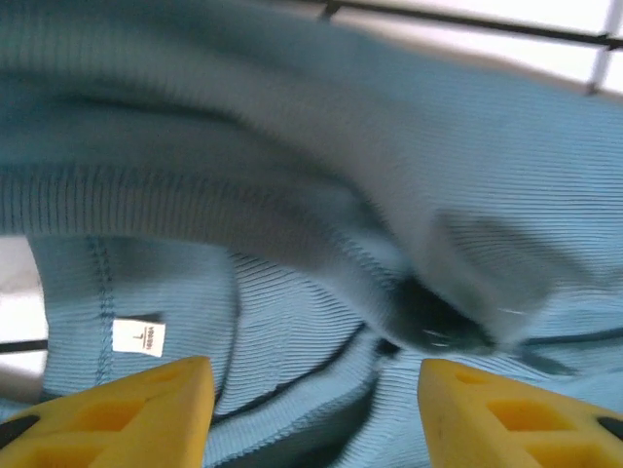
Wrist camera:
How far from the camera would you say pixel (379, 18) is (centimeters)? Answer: about 10.8 centimeters
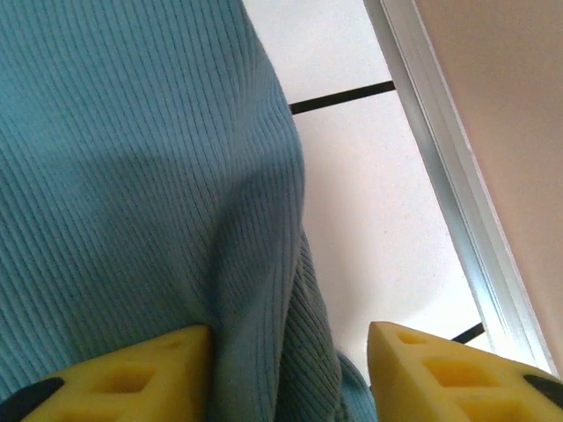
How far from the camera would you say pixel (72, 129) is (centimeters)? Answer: about 8.3 centimeters
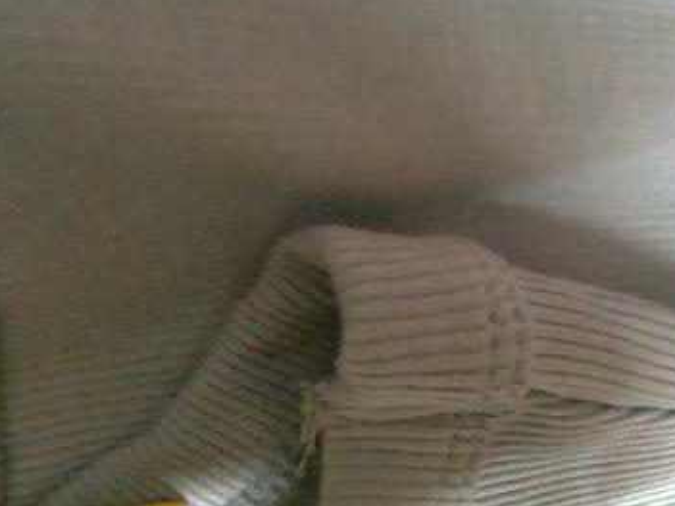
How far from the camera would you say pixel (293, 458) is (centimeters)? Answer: about 9.2 centimeters
